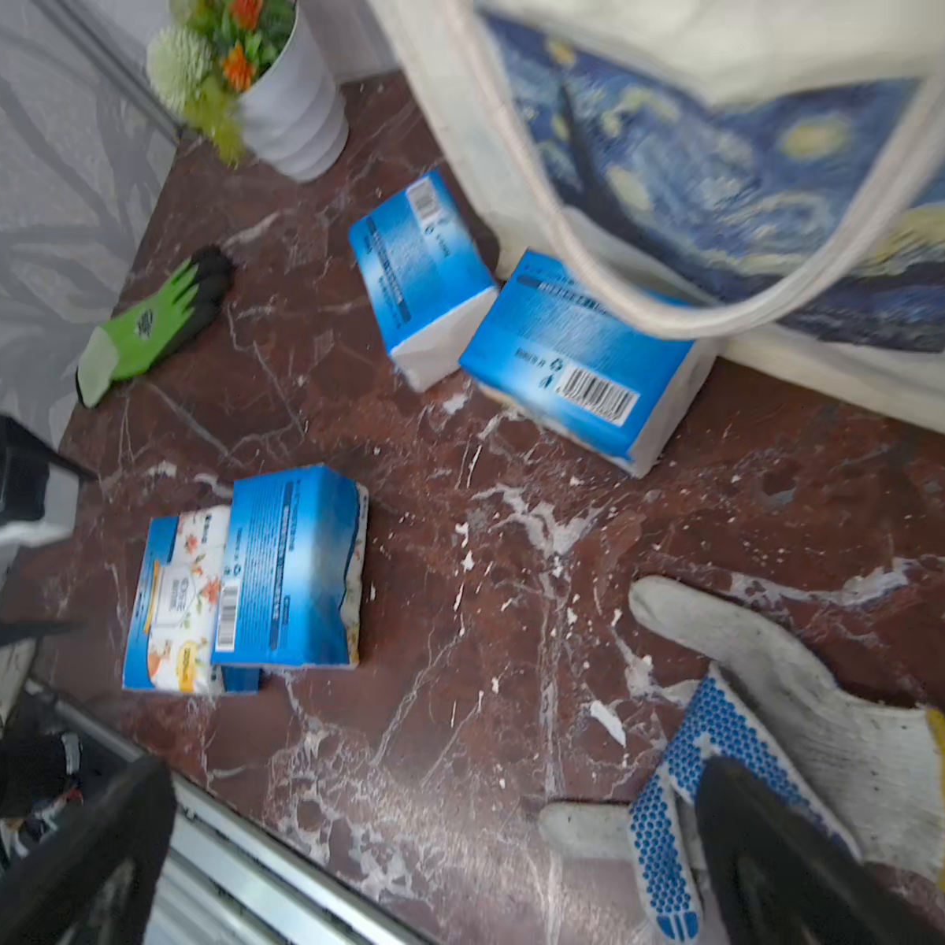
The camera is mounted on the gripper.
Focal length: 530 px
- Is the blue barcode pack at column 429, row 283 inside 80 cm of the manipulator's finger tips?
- yes
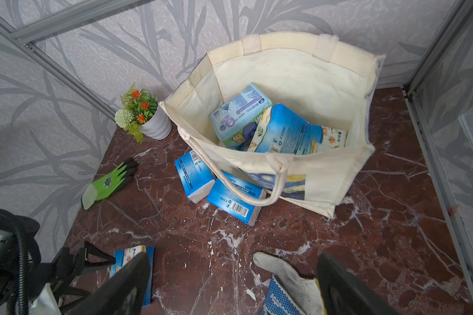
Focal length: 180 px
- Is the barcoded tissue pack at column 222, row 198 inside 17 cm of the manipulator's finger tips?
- no
